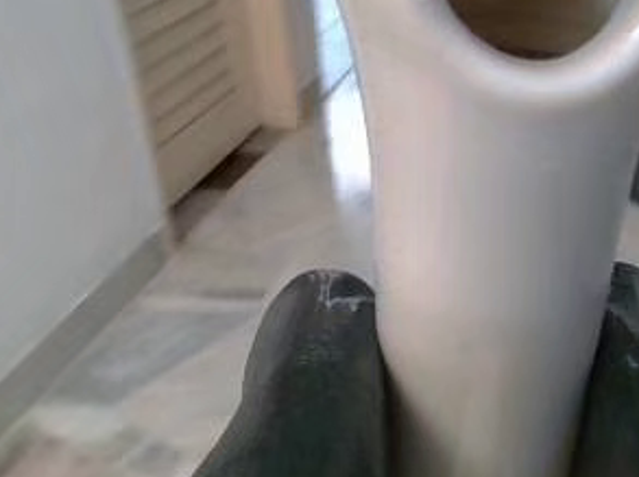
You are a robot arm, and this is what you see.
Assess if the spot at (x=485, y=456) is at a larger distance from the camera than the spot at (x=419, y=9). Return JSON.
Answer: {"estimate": true}
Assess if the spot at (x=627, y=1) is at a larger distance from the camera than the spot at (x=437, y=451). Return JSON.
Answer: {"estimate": false}
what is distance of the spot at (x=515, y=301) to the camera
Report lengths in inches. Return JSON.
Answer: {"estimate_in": 2.8}
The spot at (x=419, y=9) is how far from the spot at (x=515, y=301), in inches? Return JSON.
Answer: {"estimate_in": 1.0}
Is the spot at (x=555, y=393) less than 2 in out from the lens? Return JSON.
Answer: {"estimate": false}
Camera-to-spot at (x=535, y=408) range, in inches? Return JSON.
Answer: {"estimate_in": 3.1}
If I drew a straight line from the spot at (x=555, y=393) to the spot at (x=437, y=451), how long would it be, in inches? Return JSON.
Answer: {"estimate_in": 0.5}
